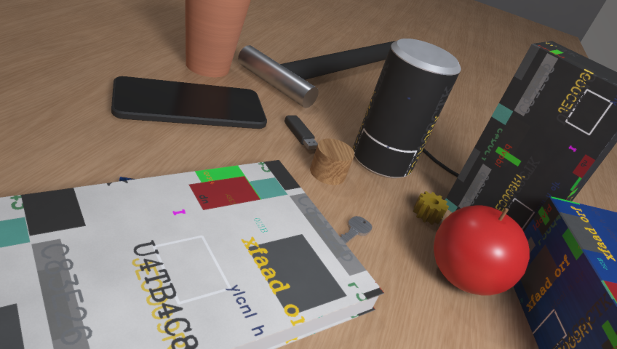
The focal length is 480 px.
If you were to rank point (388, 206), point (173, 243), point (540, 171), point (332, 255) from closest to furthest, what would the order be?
1. point (173, 243)
2. point (332, 255)
3. point (540, 171)
4. point (388, 206)

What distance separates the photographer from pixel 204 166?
413 millimetres

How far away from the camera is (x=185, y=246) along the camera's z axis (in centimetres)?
31.0

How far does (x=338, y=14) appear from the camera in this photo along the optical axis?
0.87 meters

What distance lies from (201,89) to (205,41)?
2.25 inches

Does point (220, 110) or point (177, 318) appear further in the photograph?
point (220, 110)

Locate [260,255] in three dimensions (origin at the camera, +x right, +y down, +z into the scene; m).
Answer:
(-0.032, 0.055, 0.320)

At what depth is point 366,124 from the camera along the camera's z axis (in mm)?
460

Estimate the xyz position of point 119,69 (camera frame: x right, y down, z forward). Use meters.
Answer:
(-0.202, -0.112, 0.508)

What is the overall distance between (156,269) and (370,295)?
139mm

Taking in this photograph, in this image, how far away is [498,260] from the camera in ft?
1.09

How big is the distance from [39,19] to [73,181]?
29.9cm

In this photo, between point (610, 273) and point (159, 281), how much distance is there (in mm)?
286

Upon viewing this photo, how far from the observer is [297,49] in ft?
2.24

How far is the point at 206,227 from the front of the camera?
1.075 ft

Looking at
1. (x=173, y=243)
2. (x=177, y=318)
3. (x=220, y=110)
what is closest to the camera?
(x=177, y=318)

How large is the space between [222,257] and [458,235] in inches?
6.66

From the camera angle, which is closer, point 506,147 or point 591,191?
point 506,147

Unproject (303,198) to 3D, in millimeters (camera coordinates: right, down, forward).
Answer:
(-4, 20, 381)

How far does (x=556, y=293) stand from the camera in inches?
13.28

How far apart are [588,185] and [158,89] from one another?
509mm

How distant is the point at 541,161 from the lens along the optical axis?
0.38m

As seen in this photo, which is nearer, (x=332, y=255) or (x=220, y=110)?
(x=332, y=255)
